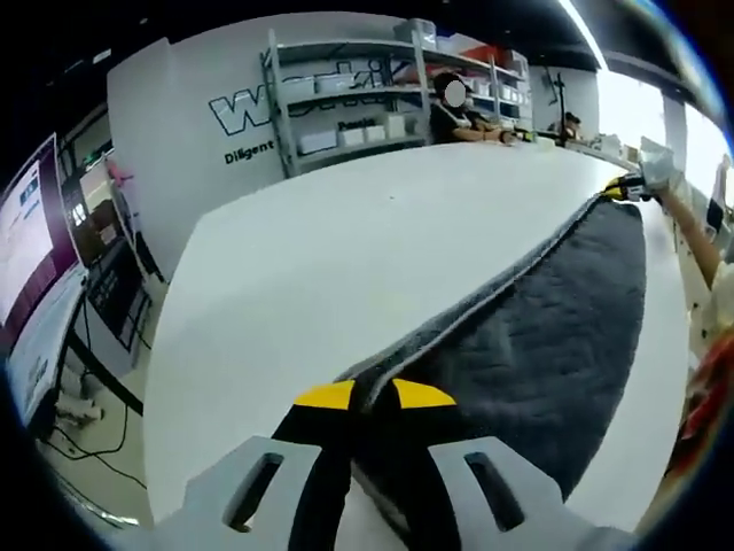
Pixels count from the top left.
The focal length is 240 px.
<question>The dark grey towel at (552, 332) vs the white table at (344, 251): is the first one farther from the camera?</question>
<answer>no</answer>
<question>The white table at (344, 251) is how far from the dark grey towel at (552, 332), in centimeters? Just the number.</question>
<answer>27.0</answer>
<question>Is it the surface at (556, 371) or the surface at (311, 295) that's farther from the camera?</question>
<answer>surface at (311, 295)</answer>
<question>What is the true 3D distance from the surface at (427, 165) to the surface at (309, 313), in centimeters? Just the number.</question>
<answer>65.8</answer>
